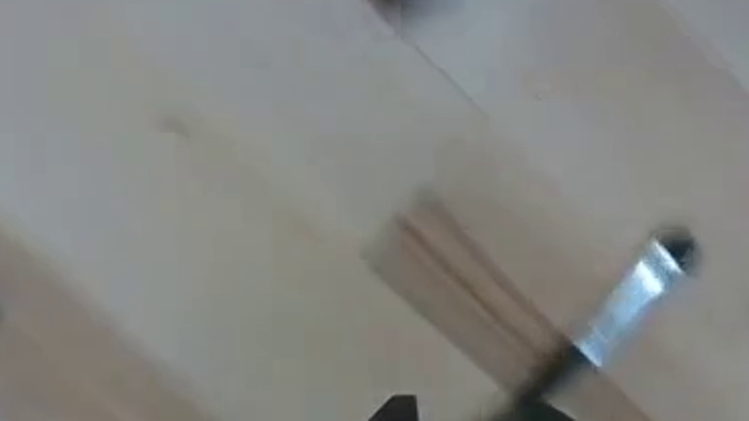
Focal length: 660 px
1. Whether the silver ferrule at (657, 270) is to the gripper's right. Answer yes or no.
yes
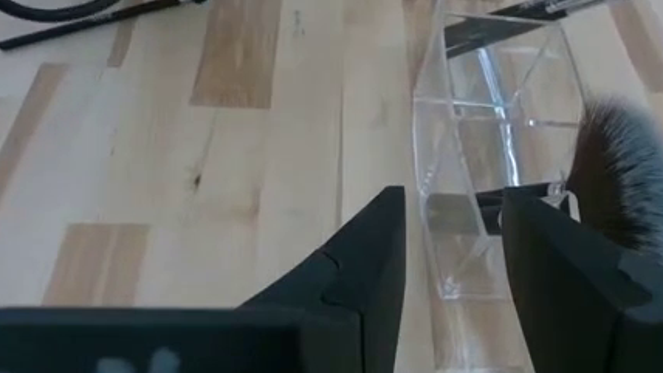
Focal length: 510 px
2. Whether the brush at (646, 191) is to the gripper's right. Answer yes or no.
yes
